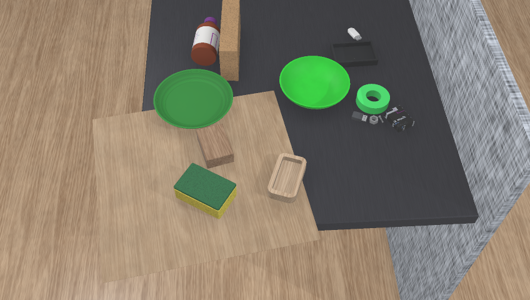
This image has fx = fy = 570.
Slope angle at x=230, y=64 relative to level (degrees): 90°
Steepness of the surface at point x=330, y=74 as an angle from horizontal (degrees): 40°
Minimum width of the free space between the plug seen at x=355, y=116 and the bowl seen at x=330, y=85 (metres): 0.035 m
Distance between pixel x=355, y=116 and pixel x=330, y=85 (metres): 0.104 m
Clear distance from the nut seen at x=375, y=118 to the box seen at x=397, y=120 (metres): 0.018 m
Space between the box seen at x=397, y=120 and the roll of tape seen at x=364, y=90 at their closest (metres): 0.010 m
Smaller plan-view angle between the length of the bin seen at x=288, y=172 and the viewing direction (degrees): 16°
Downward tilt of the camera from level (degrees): 53°
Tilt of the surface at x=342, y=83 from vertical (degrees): 43°
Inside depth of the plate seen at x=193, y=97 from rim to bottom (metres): 0.016 m
